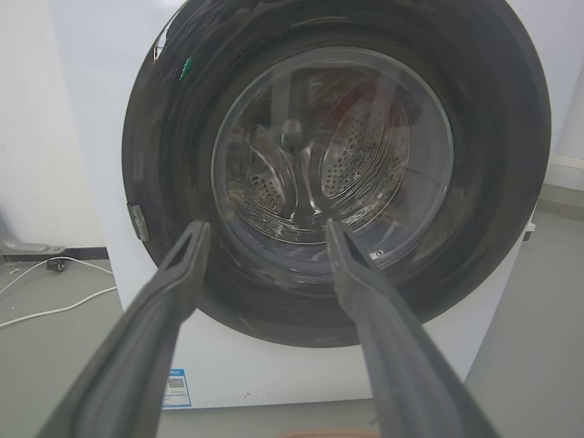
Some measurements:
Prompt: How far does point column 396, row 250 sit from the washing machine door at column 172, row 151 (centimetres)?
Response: 33.7 centimetres.

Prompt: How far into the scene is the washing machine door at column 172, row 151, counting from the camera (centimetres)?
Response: 33.0 centimetres.

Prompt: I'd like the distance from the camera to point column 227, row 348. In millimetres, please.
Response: 502 millimetres.

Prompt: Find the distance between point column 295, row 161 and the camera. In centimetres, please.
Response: 42.7 centimetres.

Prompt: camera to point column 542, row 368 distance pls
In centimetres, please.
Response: 70.6 centimetres.

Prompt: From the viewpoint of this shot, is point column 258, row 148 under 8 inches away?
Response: Nope.

